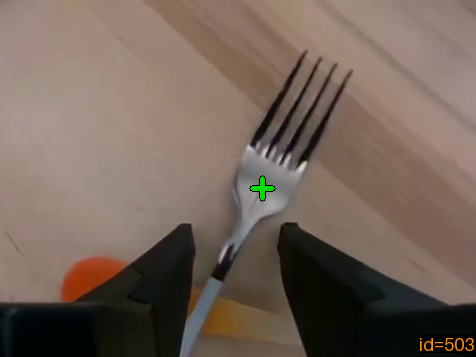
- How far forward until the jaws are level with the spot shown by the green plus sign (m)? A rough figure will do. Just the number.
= 0.01
